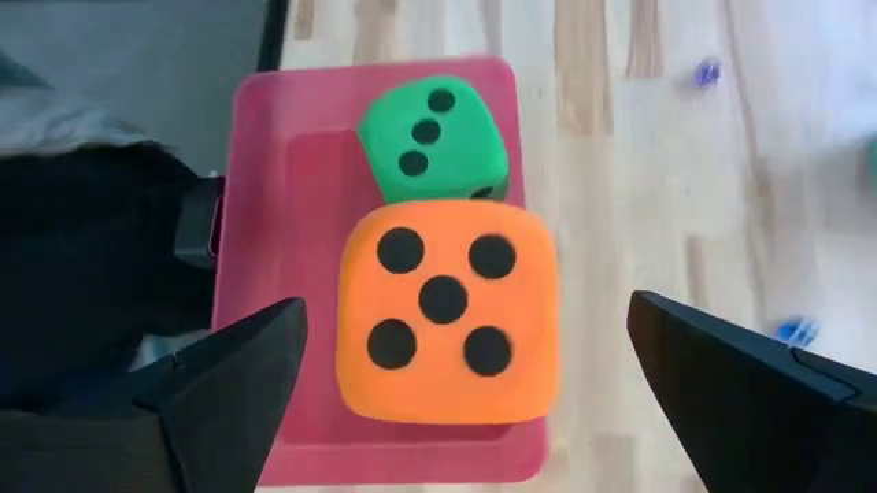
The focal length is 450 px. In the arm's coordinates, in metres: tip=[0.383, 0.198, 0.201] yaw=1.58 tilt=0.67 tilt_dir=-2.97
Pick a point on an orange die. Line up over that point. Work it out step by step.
Orange die: pixel (446, 311)
Where the gripper would land: (484, 338)
Error right in the image ≈ -0.013 m
Error up in the image ≈ 0.009 m
Image right, in the arm's axes = (cos(yaw), sin(yaw)) = (cos(1.58), sin(1.58)) = (-0.009, 1.000)
Image up, in the arm's axes = (-sin(yaw), cos(yaw)) = (-1.000, -0.009)
Move = error right × image right + error up × image up = -0.013 × (-0.009, 1.000) + 0.009 × (-1.000, -0.009) = (-0.009, -0.013) m
New position = tip + move = (0.383, 0.198) + (-0.009, -0.013) = (0.374, 0.185) m
Distance to move = √((-0.009)² + (-0.013)²) = 0.016 m
Lined up already (within 0.02 m)? 0.016 < 0.02, so yes
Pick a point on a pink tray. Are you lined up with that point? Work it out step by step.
Pink tray: pixel (293, 163)
Where the gripper would land: (484, 338)
Error right in the image ≈ -0.148 m
Error up in the image ≈ 0.149 m
Image right, in the arm's axes = (cos(yaw), sin(yaw)) = (cos(1.58), sin(1.58)) = (-0.009, 1.000)
Image up, in the arm's axes = (-sin(yaw), cos(yaw)) = (-1.000, -0.009)
Move = error right × image right + error up × image up = -0.148 × (-0.009, 1.000) + 0.149 × (-1.000, -0.009) = (-0.148, -0.149) m
New position = tip + move = (0.383, 0.198) + (-0.148, -0.149) = (0.235, 0.049) m
Distance to move = √((-0.148)² + (-0.149)²) = 0.210 m
Lined up (within 0.02 m)? 0.210 ≥ 0.02, so no
